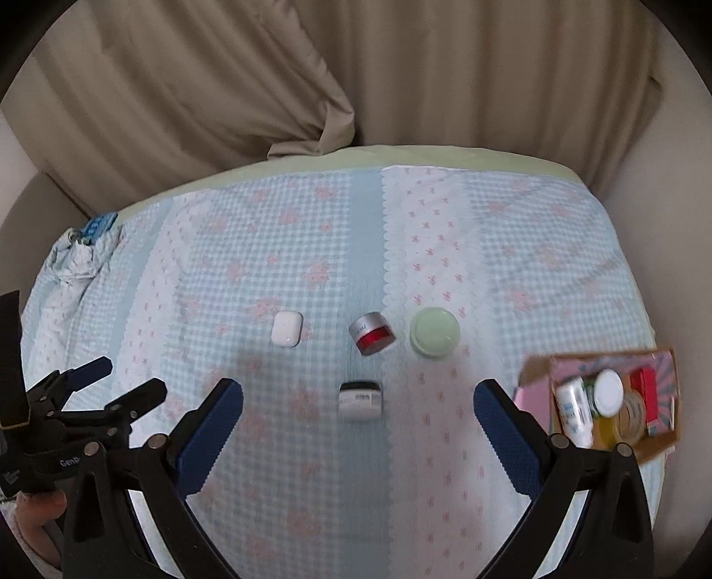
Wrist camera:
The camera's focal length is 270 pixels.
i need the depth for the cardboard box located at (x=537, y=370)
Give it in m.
About 0.343 m from the camera.
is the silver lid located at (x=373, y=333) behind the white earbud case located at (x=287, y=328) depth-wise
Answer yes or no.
No
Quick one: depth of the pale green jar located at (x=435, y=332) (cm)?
About 35.5 cm.
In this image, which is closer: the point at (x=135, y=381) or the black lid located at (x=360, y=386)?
The black lid located at (x=360, y=386) is closest.
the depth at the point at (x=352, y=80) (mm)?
Around 495 mm.
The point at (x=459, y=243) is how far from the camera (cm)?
Its depth is about 45.4 cm.
